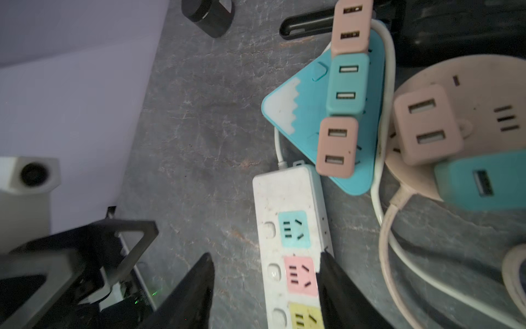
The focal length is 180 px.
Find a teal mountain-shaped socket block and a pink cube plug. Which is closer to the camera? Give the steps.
Teal mountain-shaped socket block: pixel (310, 108), depth ≈ 18.4 cm
Pink cube plug: pixel (337, 147), depth ≈ 13.2 cm
Compare the depths: 13.2 < 18.4
Answer: pink cube plug
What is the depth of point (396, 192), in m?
0.16
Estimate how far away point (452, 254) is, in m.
0.15
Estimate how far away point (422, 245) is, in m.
0.16
